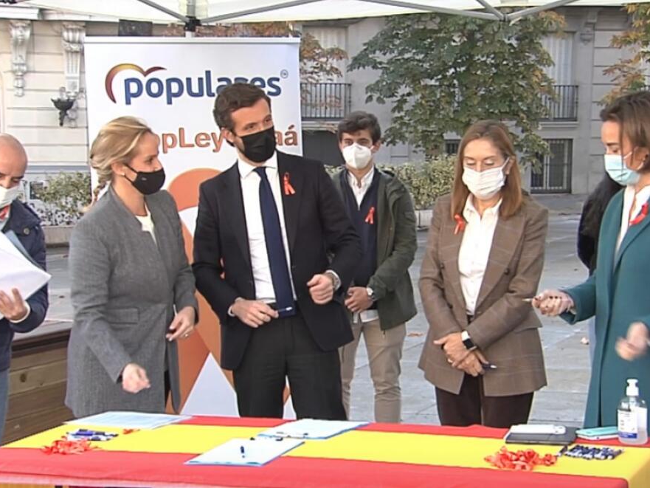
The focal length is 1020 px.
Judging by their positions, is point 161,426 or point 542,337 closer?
point 161,426

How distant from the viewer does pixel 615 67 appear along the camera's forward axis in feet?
84.4

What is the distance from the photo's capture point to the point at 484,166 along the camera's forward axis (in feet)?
13.2

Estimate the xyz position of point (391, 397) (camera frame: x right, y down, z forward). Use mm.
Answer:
(350, 810, 5379)

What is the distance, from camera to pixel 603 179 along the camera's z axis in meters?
4.54

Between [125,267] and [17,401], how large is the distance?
1.22 m

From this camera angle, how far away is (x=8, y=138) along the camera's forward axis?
3.78 m

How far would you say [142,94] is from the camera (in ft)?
17.1

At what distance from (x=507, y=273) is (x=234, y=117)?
50.3 inches

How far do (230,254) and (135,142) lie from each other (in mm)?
669

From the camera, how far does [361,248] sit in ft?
14.8

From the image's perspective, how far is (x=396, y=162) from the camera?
26.7m

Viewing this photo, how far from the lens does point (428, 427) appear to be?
305 cm

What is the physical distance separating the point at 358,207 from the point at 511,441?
8.65 ft

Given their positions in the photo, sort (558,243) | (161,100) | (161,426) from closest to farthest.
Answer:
1. (161,426)
2. (161,100)
3. (558,243)

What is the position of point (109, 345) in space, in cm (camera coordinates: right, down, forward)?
(-76, 36, 360)

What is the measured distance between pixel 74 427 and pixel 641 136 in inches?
79.7

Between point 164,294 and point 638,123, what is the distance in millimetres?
1829

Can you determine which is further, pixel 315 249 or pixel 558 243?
pixel 558 243

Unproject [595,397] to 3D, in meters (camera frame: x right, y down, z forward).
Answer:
(0.92, 0.52, 3.46)

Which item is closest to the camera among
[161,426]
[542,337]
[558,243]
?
[161,426]

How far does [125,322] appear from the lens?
149 inches

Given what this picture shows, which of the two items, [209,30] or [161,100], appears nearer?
[161,100]
